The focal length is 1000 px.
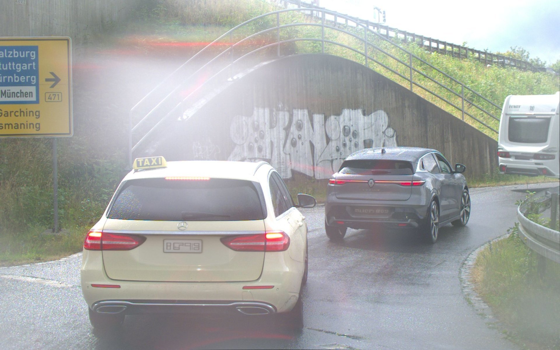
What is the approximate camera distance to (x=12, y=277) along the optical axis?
12.7 metres

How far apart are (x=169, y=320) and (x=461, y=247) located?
8538 mm

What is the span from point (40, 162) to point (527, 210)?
12.4m

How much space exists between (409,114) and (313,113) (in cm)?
390

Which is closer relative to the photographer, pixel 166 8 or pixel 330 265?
pixel 330 265

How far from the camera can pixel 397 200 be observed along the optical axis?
50.8 ft

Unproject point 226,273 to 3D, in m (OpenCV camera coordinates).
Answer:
(-0.39, 0.77, 7.62)

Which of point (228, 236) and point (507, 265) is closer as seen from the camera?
point (228, 236)

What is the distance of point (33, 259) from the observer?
14321mm

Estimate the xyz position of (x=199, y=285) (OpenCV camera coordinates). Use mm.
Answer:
(-603, 861, 7623)

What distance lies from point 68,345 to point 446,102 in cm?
2788

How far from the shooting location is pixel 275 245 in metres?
7.69

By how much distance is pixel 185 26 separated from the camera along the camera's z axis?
26423mm

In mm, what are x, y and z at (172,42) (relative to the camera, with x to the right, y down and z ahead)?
(-2720, -3311, 25833)

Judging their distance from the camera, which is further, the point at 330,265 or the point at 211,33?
the point at 211,33

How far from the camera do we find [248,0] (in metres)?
31.0

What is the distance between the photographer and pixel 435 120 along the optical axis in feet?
97.3

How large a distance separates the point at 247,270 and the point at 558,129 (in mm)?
18943

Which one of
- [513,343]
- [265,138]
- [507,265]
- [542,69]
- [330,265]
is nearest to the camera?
[513,343]

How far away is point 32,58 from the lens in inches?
707

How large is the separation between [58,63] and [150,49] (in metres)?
7.32

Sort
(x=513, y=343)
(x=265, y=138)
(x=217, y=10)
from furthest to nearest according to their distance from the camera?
(x=217, y=10), (x=265, y=138), (x=513, y=343)

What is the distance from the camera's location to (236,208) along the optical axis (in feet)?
25.3
